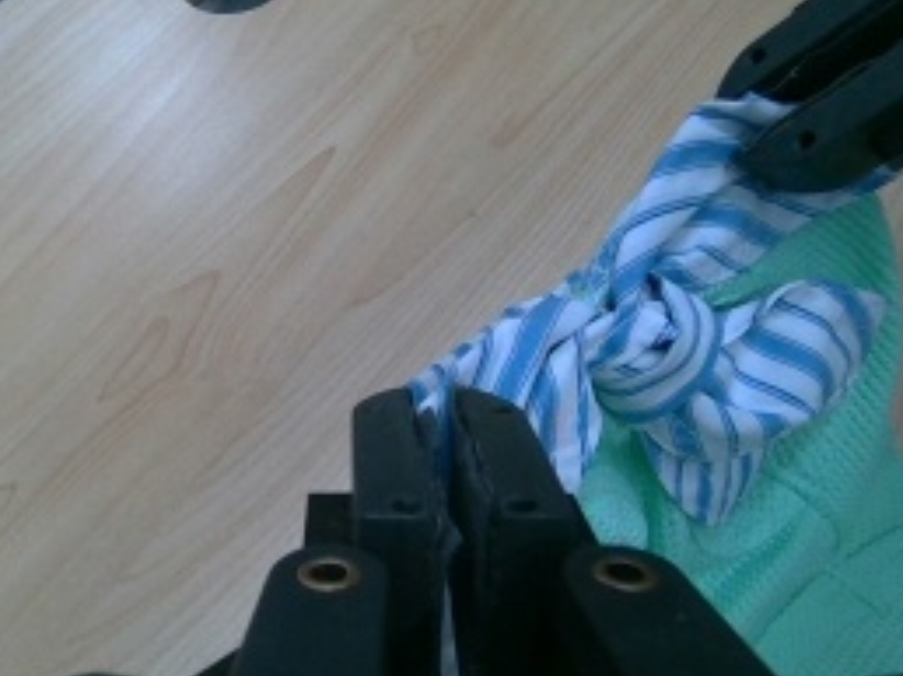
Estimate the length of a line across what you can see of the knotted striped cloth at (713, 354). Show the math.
True size ≈ 4.9 cm
Edge pixels: (605, 241), (786, 431)
Apparent size = √((786 - 605)² + (431 - 241)²) = 262 px
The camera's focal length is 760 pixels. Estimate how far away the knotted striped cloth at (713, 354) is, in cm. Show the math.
Depth = focal length × true size / apparent size = 760 × 4.9 / 262 = 14.2 cm
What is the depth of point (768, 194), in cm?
13.8
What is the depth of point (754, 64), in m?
0.14
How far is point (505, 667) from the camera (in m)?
0.08
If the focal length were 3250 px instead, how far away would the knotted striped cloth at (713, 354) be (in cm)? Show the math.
Depth = focal length × true size / apparent size = 3250 × 4.9 / 262 = 60.8 cm
